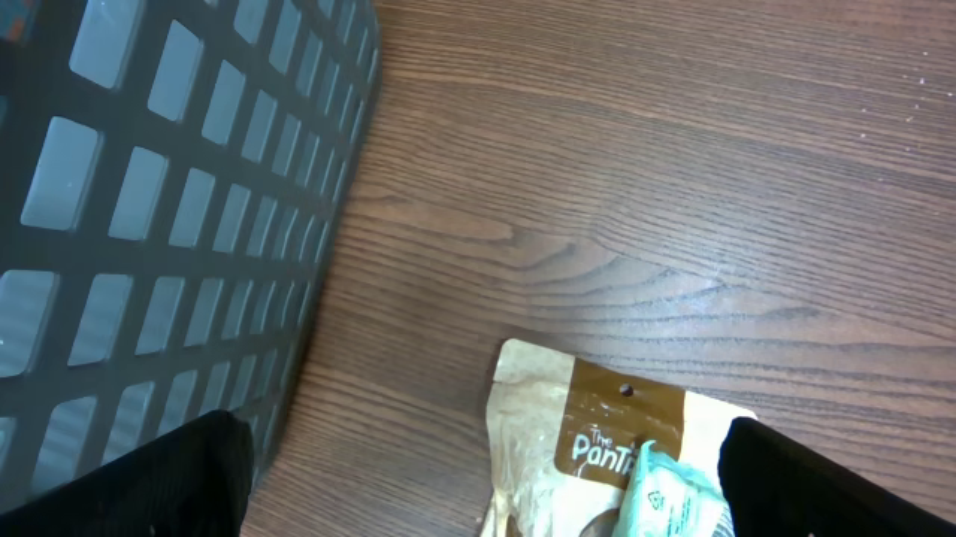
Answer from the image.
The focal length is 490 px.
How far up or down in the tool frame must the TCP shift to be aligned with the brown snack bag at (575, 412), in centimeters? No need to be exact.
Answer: Down by 12 centimeters
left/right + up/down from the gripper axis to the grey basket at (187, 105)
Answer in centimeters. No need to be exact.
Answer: Left by 9 centimeters, up by 5 centimeters
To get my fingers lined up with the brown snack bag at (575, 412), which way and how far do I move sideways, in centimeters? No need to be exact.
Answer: Right by 6 centimeters
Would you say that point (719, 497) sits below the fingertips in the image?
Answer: Yes
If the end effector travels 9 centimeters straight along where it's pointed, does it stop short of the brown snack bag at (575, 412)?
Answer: Yes
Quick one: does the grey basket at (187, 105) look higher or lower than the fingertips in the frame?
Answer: Higher
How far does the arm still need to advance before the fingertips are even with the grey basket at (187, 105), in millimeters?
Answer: Around 79 millimeters
